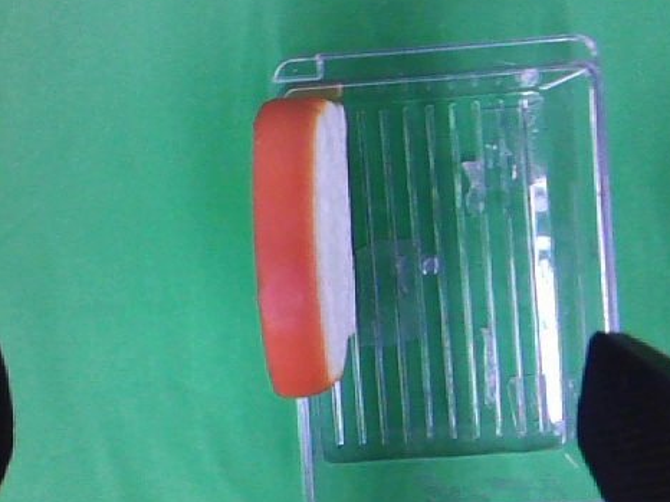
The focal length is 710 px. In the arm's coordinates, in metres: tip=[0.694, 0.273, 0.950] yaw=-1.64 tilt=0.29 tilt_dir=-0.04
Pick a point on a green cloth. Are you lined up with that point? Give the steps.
Green cloth: pixel (59, 55)
Spot straight below the gripper: (291, 285)
Error right in the picture ≈ -0.110 m
Error up in the picture ≈ 0.082 m
Picture right, in the arm's axes = (cos(yaw), sin(yaw)) = (cos(-1.64), sin(-1.64)) = (-0.069, -0.998)
Picture up, in the arm's axes = (-sin(yaw), cos(yaw)) = (0.998, -0.069)
Move = error right * picture right + error up * picture up = -0.110 * (-0.069, -0.998) + 0.082 * (0.998, -0.069) = (0.089, 0.104) m
New position = tip + move = (0.694, 0.273) + (0.089, 0.104) = (0.783, 0.377) m
Length of the move = sqrt(0.089^2 + 0.104^2) = 0.137 m
Lined up (within 0.02 m)? 0.137 >= 0.02, so no
